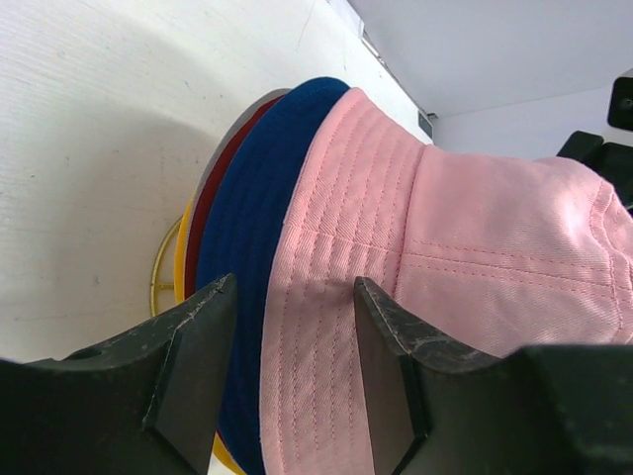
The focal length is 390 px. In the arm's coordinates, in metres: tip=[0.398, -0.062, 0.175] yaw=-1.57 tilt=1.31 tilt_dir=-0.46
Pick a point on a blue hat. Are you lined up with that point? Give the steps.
Blue hat: at (242, 230)
Going straight down, the gripper lands at: (295, 285)
Gap right in the image ≈ -0.004 m
Gap up in the image ≈ 0.023 m
Image right, in the arm's axes = (cos(yaw), sin(yaw)) = (cos(-1.57), sin(-1.57)) = (0.001, -1.000)
Image up, in the arm's axes = (-sin(yaw), cos(yaw)) = (1.000, 0.001)
Move = gap right × image right + gap up × image up = -0.004 × (0.001, -1.000) + 0.023 × (1.000, 0.001) = (0.023, 0.004) m
Target = tip + move = (0.398, -0.062) + (0.023, 0.004) = (0.421, -0.058) m
Distance to move = √(0.023² + 0.004²) = 0.023 m
Lined up (within 0.02 m)? 0.023 ≥ 0.02, so no
